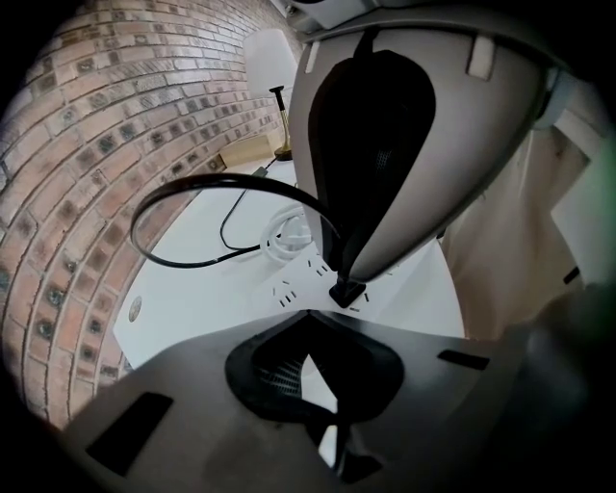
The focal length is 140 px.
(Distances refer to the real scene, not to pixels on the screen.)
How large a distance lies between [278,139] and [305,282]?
1.958ft

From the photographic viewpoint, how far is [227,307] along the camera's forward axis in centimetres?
15.3

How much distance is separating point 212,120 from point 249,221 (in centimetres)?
55.7

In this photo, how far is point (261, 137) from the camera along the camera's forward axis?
0.443 meters

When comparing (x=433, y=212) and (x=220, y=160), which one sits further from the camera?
(x=220, y=160)

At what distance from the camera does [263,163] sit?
1.499ft

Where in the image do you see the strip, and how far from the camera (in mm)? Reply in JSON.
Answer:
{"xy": [299, 284], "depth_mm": 126}

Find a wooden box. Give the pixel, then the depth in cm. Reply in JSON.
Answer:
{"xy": [246, 148], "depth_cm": 47.6}

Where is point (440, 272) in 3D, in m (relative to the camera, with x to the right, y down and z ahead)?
(0.150, 0.036, 0.131)

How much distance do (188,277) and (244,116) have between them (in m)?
0.847

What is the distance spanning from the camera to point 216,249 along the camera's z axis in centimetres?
22.1

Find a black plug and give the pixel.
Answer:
[347, 293]

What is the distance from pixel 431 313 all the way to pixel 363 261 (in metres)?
0.116

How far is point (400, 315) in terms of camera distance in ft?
0.380

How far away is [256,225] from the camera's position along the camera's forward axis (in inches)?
9.39

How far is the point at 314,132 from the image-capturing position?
68 mm

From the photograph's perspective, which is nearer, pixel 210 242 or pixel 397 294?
pixel 397 294

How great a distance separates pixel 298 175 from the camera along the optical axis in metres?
0.091

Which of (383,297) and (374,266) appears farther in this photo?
(383,297)

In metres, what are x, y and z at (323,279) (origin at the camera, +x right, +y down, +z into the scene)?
(0.013, 0.034, 0.125)
